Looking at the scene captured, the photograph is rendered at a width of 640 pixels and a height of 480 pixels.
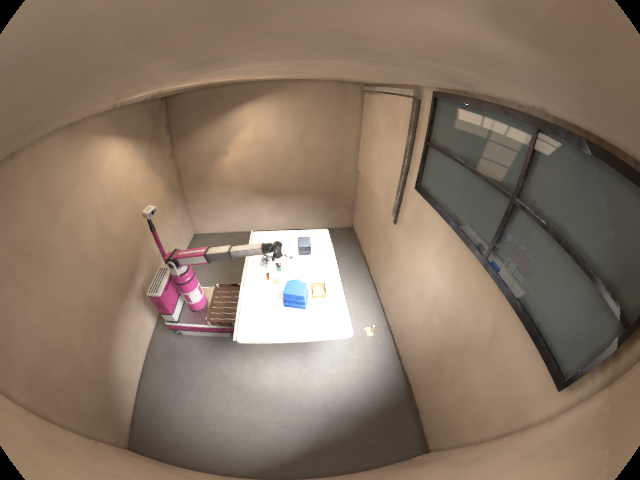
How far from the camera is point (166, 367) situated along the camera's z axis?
1.738 meters

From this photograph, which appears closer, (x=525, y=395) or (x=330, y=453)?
(x=525, y=395)

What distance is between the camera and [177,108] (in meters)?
2.306

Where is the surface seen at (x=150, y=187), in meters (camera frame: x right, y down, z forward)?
(-2.041, -0.632, 2.186)

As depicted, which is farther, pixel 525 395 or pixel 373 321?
pixel 373 321

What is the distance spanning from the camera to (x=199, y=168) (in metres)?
2.896

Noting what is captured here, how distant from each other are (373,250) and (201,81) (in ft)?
8.508

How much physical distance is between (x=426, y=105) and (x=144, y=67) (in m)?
1.712

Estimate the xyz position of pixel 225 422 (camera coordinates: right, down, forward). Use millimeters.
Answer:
(-823, 1589, 1430)

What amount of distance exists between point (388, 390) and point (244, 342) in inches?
54.79

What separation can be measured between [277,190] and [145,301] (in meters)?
2.346

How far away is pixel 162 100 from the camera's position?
213.0 cm

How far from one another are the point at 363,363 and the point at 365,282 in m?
1.109

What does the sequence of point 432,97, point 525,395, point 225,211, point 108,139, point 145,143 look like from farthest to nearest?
point 225,211, point 145,143, point 108,139, point 432,97, point 525,395

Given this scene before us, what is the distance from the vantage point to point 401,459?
119.9 centimetres

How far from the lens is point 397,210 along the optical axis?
6.750 ft

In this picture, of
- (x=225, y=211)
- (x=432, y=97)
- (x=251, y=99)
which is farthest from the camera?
(x=225, y=211)

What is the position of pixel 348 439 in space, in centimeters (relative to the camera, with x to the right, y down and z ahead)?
(23.8, 166.6, 139.3)

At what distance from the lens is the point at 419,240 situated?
1720 mm

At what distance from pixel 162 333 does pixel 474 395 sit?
295.4 centimetres

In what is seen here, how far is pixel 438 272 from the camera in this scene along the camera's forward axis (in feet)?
4.787

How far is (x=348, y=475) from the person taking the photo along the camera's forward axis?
1.085m

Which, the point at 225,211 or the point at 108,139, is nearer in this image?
the point at 108,139
